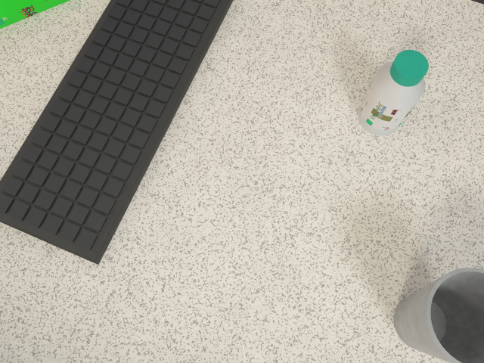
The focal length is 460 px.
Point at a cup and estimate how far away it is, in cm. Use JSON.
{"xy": [448, 318], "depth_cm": 42.5}
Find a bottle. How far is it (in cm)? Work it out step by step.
Position in the image: (393, 93)
Opposite edges: (373, 78), (413, 105)
Span in the image = √((413 - 373)² + (105 - 78)²) = 48 px
Physical span ≈ 4.5 cm
Distance = focal length · physical span / span in the image = 460 · 4.5 / 48 = 43.1 cm
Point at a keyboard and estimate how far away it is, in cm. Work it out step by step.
Position in the image: (107, 122)
Opposite edges: (60, 82), (163, 135)
Span in the image = √((163 - 60)² + (135 - 82)²) = 116 px
Physical span ≈ 13.1 cm
Distance = focal length · physical span / span in the image = 460 · 13.1 / 116 = 51.9 cm
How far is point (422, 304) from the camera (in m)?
0.34
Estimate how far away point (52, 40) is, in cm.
53.3
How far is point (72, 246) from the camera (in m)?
0.44
